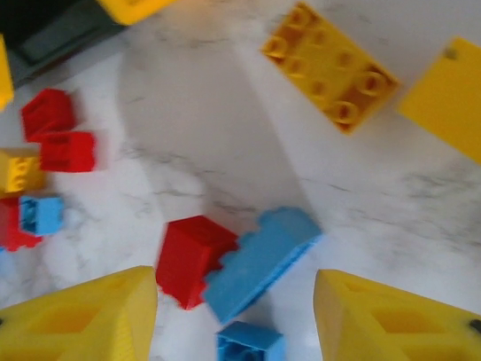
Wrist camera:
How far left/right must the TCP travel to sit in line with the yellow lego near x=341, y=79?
5cm to the right.

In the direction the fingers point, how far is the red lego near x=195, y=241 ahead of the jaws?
8cm.

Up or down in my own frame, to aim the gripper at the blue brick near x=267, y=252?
Down.

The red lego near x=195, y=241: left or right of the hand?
Left.

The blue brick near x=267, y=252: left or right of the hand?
Right.

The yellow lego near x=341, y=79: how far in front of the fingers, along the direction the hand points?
8cm.

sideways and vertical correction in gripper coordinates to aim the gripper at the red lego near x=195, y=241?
2cm to the left / 5cm down.

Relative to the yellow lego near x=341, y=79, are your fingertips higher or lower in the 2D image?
Lower.

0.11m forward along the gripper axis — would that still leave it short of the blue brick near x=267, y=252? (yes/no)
No.

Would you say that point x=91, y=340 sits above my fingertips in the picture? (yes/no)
No.

